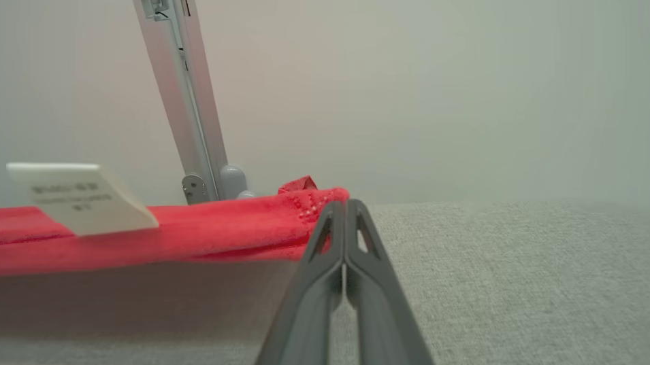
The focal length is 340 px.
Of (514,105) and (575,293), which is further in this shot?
(514,105)

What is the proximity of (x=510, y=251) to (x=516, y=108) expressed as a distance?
39.0 cm

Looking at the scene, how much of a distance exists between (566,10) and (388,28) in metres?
0.249

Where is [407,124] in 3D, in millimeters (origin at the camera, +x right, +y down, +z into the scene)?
(132, -92, 532)

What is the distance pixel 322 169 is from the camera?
22.51 inches

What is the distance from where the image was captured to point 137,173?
1.814ft

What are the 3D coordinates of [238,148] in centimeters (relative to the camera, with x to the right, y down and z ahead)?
(-13.9, -5.5, 54.8)

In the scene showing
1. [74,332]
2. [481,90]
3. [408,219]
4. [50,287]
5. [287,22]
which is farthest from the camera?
[481,90]

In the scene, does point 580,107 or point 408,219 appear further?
point 580,107

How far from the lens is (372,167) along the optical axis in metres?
0.572

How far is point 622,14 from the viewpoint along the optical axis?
448 mm

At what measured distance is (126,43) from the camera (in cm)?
45.1

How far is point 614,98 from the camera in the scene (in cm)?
51.5

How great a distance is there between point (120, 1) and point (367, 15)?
12.53 inches

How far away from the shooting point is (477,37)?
46.5cm

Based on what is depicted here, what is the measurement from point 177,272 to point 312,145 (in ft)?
1.218

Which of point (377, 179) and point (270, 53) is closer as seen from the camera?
point (270, 53)

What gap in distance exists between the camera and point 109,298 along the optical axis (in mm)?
185

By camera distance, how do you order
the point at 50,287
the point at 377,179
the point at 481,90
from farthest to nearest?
the point at 377,179 → the point at 481,90 → the point at 50,287

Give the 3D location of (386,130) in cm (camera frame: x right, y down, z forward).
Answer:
(10.0, -8.2, 53.7)

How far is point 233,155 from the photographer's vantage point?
0.555 m

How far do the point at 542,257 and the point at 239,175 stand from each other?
46.4 centimetres

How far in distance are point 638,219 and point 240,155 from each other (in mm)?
497
